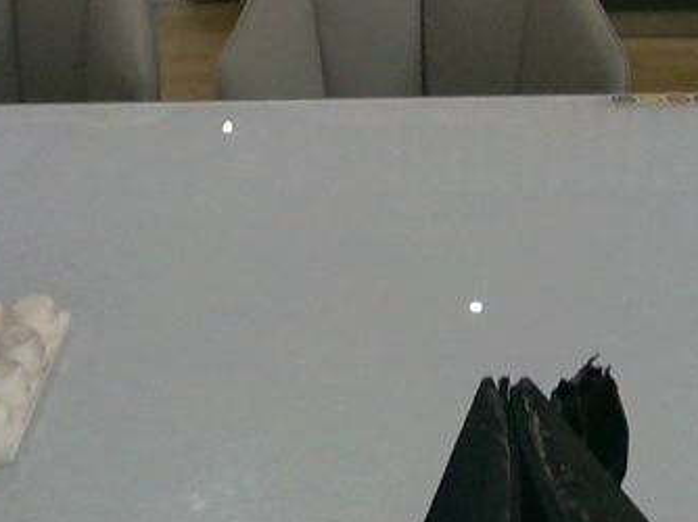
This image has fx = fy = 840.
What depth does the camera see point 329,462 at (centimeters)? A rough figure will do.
45 centimeters
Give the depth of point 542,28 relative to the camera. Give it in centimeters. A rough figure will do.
92 centimeters
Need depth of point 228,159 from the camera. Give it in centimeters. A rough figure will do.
78 centimeters
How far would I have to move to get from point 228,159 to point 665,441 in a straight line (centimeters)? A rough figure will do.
48 centimeters
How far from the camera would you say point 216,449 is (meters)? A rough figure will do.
0.47 meters
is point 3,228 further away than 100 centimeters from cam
no
